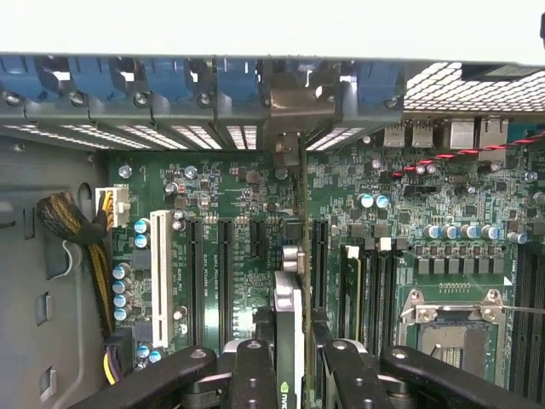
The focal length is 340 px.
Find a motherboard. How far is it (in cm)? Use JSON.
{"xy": [413, 244], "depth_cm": 22.7}
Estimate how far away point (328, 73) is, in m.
0.109
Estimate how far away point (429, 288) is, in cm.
22.9
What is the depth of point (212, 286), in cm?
22.3
